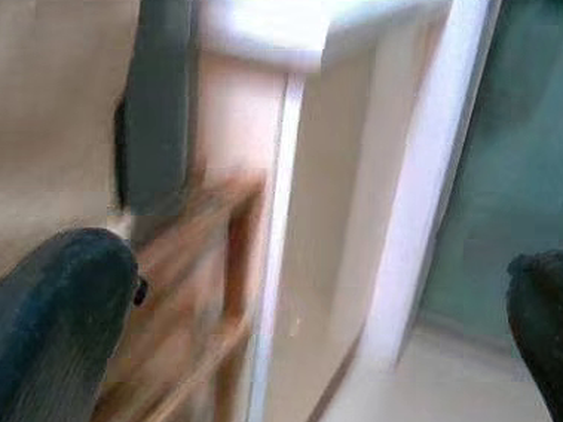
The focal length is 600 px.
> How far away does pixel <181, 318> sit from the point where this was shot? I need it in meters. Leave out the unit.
0.718
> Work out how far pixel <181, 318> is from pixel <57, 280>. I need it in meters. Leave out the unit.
0.661
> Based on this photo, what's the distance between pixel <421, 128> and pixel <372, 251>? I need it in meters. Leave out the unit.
0.254
